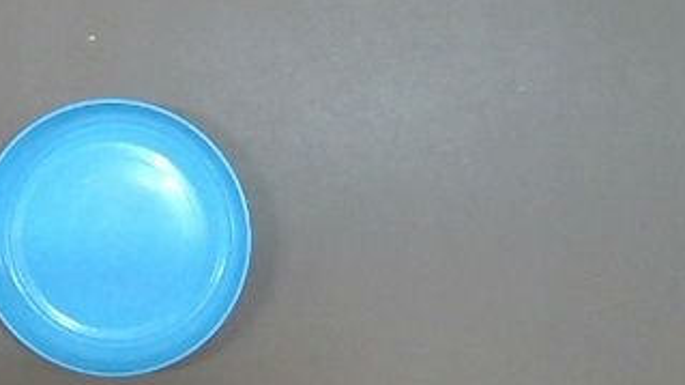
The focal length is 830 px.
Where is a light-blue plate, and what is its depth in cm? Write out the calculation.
Pixel: (112, 241)
Edges: (112, 100), (112, 375)
Span in pixels = 375 - 100 = 275 px
Real span ~ 19.7 cm
Depth = focal length * real span / span in pixels = 830 * 19.7 / 275 = 59.5 cm
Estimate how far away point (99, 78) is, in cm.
60.2
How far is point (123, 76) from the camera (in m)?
0.602
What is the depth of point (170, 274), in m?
0.604
